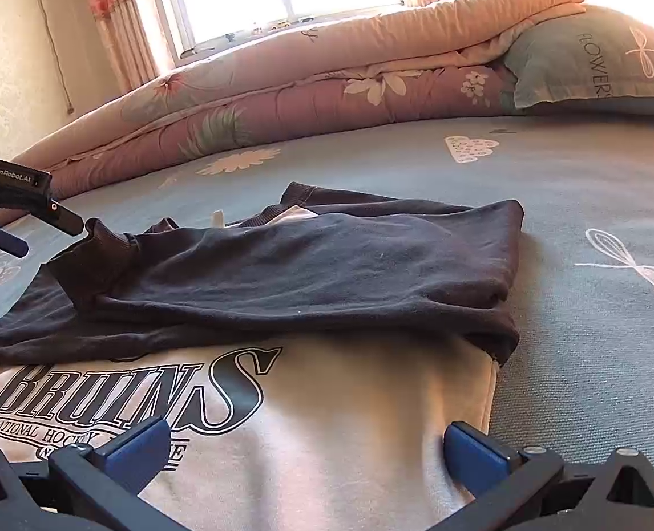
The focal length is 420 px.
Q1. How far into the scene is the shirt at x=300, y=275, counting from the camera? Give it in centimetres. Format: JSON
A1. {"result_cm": 26.0}

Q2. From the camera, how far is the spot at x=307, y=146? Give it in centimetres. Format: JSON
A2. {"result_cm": 71.0}

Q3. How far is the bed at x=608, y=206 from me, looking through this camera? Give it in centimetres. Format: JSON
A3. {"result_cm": 30.5}

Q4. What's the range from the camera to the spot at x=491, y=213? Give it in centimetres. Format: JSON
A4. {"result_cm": 28.5}

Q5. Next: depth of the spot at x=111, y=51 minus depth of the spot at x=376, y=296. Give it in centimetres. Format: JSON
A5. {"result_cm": 198.4}

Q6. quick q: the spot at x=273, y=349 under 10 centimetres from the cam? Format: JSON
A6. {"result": false}

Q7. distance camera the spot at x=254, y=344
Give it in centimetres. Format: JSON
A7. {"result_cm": 22.9}

